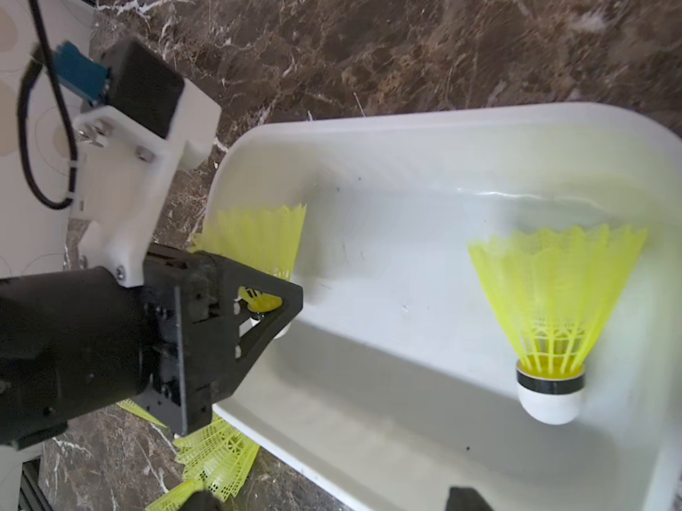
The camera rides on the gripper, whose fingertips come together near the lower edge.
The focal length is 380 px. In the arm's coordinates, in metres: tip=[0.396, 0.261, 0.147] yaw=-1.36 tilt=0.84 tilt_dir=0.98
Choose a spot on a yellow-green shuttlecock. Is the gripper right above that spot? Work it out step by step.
Yellow-green shuttlecock: at (253, 236)
Where the gripper would land: (491, 418)
Gap right in the picture ~ -0.108 m
Gap up in the picture ~ 0.091 m
Picture right, in the arm's axes = (cos(yaw), sin(yaw)) = (cos(-1.36), sin(-1.36)) = (0.209, -0.978)
Picture up, in the arm's axes = (-sin(yaw), cos(yaw)) = (0.978, 0.209)
Move = gap right * picture right + gap up * picture up = -0.108 * (0.209, -0.978) + 0.091 * (0.978, 0.209) = (0.066, 0.125) m
Target = tip + move = (0.396, 0.261) + (0.066, 0.125) = (0.462, 0.386) m
Length of the move = sqrt(0.066**2 + 0.125**2) = 0.141 m
Lined up (within 0.02 m)? 0.141 >= 0.02, so no
